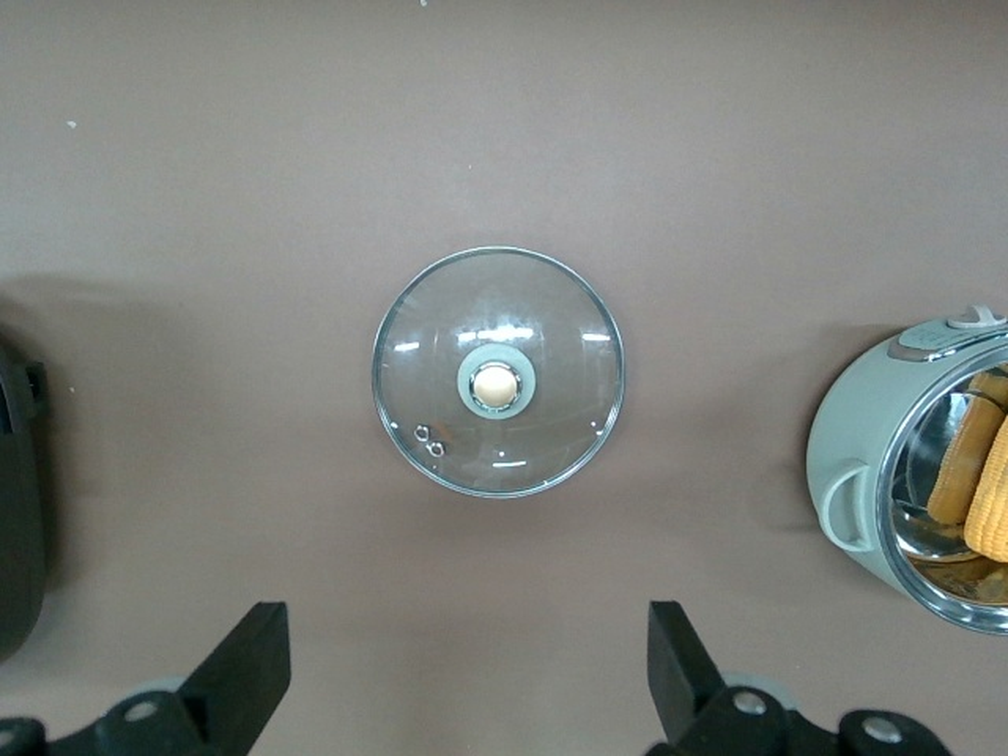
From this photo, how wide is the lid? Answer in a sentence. Side to side, the width of the lid is about 23.7cm.
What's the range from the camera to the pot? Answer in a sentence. The estimated depth of the pot from the camera is 50.8cm.
